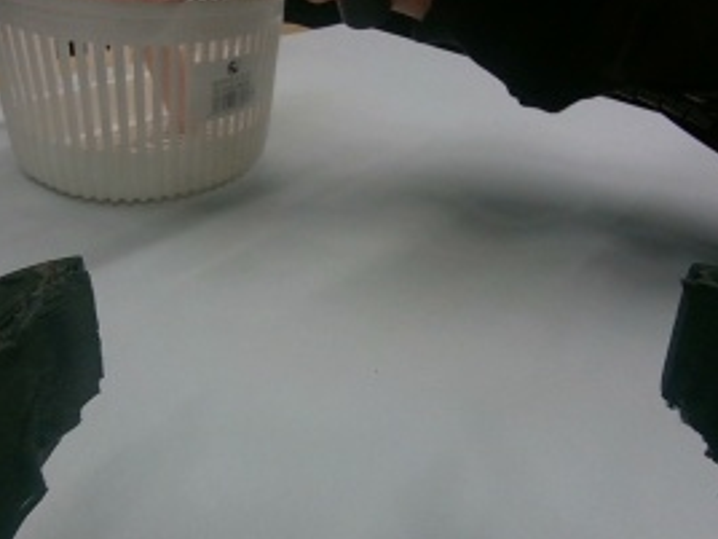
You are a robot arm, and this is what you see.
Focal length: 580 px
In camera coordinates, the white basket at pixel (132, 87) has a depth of 25.7 cm.
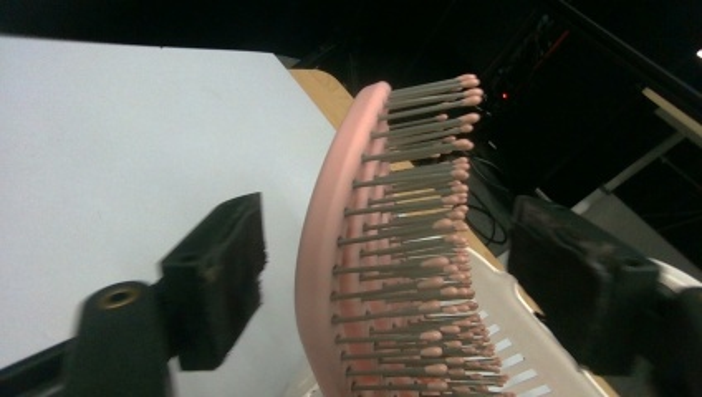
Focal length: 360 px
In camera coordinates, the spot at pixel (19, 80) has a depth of 24.3 cm.
